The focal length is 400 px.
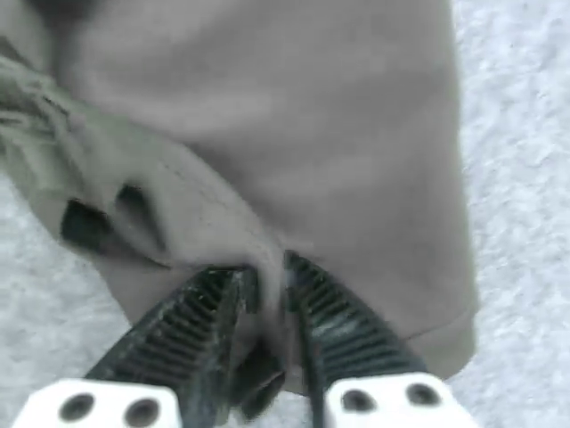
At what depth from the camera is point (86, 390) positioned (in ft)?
0.241

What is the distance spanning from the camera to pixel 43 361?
153 millimetres

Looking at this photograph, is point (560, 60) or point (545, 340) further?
point (545, 340)

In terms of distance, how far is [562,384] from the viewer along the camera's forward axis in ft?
0.745

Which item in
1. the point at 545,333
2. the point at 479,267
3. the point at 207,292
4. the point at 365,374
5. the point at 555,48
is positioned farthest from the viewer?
the point at 545,333

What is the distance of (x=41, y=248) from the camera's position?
137 millimetres

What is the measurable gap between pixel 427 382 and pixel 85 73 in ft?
0.377

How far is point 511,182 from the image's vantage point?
166 millimetres

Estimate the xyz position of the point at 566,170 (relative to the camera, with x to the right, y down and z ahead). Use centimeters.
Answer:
(12.1, -1.6, 17.0)

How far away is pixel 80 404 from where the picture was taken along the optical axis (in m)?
0.074

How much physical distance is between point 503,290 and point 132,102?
17.7 cm

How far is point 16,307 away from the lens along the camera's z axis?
14.3cm

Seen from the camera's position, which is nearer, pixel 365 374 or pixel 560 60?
pixel 365 374

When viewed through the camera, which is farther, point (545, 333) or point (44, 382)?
point (545, 333)

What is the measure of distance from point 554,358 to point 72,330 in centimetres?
23.6

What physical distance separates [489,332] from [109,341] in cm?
17.2

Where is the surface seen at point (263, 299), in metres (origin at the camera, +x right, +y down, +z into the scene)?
(-0.005, 0.027, 0.123)

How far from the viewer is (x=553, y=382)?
0.224 metres

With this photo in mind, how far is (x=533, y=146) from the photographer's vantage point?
162 millimetres

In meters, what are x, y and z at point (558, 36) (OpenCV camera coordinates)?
(0.102, -0.063, 0.146)

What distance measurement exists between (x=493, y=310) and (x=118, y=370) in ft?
0.572

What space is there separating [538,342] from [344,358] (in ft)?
0.574

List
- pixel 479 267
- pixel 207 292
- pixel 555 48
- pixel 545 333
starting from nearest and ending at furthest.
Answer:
pixel 207 292, pixel 555 48, pixel 479 267, pixel 545 333
